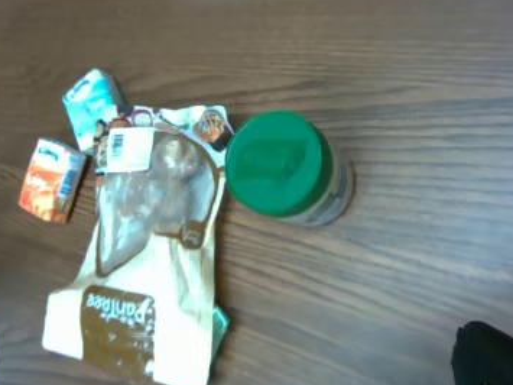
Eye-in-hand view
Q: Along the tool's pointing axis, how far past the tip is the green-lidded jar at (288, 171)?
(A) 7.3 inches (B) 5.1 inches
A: A
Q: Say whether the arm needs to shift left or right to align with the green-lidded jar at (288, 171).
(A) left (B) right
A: B
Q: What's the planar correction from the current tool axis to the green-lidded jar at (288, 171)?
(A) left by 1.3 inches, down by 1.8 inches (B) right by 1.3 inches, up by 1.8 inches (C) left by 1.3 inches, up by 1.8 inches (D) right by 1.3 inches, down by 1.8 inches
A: D
